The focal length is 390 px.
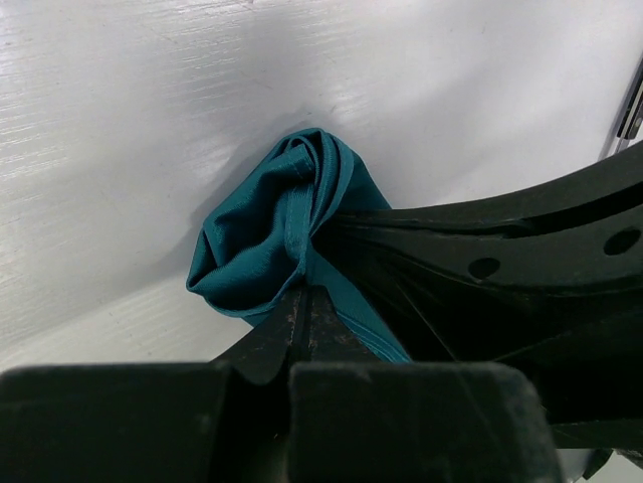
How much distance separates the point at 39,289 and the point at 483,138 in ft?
0.708

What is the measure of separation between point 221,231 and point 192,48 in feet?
0.204

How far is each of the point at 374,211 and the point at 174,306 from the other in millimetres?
92

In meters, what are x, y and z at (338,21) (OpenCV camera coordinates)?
(0.005, -0.084, 0.146)

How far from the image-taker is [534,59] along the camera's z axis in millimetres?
207

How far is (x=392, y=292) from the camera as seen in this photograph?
0.141m

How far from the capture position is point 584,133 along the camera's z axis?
10.32 inches

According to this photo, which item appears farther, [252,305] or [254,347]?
[252,305]

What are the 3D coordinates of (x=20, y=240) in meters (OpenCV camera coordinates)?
(-0.098, -0.002, 0.125)

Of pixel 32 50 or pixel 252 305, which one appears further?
pixel 252 305

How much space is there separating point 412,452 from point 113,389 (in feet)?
0.080

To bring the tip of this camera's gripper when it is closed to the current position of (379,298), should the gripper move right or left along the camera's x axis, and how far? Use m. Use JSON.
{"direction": "right", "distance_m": 0.026}

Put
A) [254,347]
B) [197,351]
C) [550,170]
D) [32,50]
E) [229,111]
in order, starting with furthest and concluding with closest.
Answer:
[550,170] > [197,351] > [229,111] > [32,50] > [254,347]

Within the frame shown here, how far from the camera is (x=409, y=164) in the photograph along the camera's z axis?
195 millimetres

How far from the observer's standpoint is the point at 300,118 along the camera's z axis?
15.5cm

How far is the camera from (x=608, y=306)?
3.22 inches

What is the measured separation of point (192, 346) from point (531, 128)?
0.734 ft

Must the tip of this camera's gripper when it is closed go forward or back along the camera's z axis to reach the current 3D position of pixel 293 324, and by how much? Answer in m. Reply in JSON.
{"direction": "back", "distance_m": 0.049}

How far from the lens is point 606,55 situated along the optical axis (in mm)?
236

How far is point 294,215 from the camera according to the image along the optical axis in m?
0.136

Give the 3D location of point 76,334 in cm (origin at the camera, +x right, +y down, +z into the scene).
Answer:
(-9.4, 3.3, 14.9)

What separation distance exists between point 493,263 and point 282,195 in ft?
0.253

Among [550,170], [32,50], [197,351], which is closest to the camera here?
[32,50]

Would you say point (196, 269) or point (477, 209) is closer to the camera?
point (477, 209)

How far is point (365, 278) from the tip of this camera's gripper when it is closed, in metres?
0.022

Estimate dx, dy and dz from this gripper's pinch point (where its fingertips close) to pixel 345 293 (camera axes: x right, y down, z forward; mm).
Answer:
(14, 2, 4)

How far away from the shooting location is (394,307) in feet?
0.470
